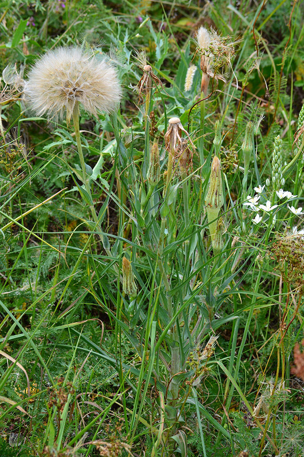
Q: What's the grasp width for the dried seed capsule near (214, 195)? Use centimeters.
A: 1.4 centimeters
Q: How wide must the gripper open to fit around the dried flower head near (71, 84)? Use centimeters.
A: 9.0 centimeters
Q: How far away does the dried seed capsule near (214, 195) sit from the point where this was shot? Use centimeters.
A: 59.1 centimeters
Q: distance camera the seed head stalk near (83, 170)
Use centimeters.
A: 62.1 centimeters
